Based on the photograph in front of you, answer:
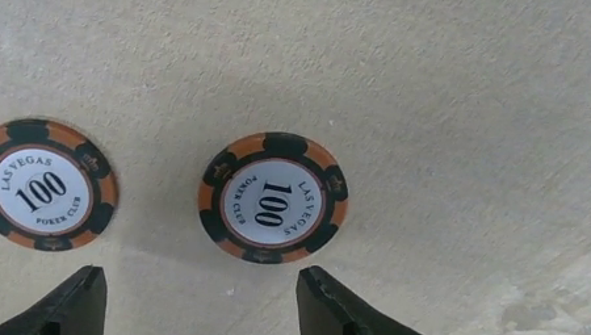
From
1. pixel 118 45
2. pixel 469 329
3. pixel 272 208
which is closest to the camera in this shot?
pixel 118 45

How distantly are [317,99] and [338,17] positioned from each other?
0.064 ft

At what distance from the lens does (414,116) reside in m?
0.148

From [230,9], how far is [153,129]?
0.035 metres

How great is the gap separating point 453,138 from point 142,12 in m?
0.082

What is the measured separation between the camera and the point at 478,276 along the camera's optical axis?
174 mm

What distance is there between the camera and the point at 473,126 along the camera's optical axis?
0.151 m

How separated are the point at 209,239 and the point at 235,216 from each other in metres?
0.012

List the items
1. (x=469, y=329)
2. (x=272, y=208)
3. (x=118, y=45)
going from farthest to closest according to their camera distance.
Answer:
(x=469, y=329)
(x=272, y=208)
(x=118, y=45)

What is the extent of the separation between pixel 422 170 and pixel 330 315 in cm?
5.8

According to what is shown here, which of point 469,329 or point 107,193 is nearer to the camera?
point 107,193

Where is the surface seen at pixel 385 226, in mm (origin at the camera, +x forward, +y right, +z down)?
(163, 24, 17)

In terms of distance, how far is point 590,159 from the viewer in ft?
0.521

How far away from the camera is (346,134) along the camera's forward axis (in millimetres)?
149

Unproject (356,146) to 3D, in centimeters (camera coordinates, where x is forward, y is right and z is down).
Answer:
(15.1, 1.5, -0.5)

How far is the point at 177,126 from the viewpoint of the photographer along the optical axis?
14.3 cm

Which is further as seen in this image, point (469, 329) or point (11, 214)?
point (469, 329)

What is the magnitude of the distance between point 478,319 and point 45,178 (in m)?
0.136

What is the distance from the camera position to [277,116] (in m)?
0.144

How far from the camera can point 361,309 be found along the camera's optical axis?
0.375 ft

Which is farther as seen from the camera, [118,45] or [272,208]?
[272,208]

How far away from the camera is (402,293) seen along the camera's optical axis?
175 mm

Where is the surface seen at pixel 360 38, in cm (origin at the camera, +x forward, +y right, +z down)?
(13.8, 1.4, -2.9)
